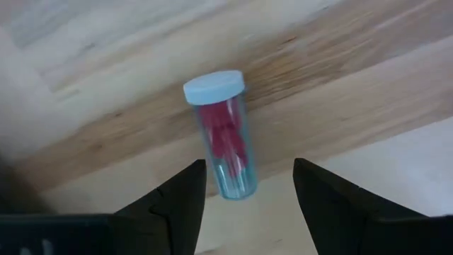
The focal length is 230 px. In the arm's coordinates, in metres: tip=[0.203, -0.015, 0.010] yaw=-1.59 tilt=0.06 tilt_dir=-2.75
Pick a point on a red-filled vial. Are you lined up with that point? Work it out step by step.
Red-filled vial: pixel (225, 134)
Where the gripper would land: (248, 159)
Error right in the image: about -0.011 m
Error up in the image: about 0.015 m
Image right, in the arm's axes = (cos(yaw), sin(yaw)) = (cos(-1.59), sin(-1.59)) = (-0.019, -1.000)
Image up, in the arm's axes = (-sin(yaw), cos(yaw)) = (1.000, -0.019)
Move = error right * image right + error up * image up = -0.011 * (-0.019, -1.000) + 0.015 * (1.000, -0.019) = (0.015, 0.011) m
New position = tip + move = (0.203, -0.015) + (0.015, 0.011) = (0.218, -0.004) m
Length of the move = sqrt(0.015^2 + 0.011^2) = 0.019 m
Lined up (within 0.02 m)? 0.019 < 0.02, so yes
